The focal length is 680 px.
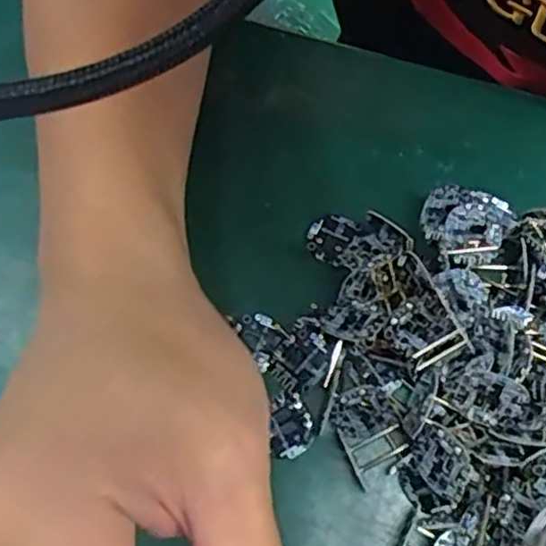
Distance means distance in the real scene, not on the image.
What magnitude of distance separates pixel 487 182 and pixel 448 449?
124 millimetres

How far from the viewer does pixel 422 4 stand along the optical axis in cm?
30.8

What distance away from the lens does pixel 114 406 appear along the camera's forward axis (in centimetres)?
15.0

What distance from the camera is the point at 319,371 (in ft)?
0.878

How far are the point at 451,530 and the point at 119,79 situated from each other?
0.621ft

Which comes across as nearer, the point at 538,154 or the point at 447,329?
the point at 447,329

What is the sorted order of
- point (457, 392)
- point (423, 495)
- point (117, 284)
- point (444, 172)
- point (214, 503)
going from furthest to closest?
1. point (444, 172)
2. point (423, 495)
3. point (457, 392)
4. point (117, 284)
5. point (214, 503)

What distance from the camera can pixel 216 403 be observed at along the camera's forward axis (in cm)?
16.2

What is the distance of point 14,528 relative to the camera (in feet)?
0.434

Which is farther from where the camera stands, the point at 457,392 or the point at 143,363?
the point at 457,392

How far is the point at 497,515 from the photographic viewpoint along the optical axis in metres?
0.226

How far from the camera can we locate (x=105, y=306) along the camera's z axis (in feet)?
0.580

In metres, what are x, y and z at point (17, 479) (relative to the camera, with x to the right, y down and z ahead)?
(-0.048, 0.038, 0.137)

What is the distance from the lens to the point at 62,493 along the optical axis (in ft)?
0.444

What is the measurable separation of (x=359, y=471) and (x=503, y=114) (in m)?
0.171

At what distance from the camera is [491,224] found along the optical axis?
10.26 inches

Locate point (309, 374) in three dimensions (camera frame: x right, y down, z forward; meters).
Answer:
(0.015, 0.039, 0.268)

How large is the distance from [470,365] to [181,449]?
0.119 metres

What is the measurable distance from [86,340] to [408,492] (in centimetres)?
14.4

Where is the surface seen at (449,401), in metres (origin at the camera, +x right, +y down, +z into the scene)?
(0.061, 0.044, 0.234)

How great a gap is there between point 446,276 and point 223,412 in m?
0.123

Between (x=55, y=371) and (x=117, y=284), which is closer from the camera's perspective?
(x=55, y=371)

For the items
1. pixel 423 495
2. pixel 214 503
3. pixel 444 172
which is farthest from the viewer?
pixel 444 172
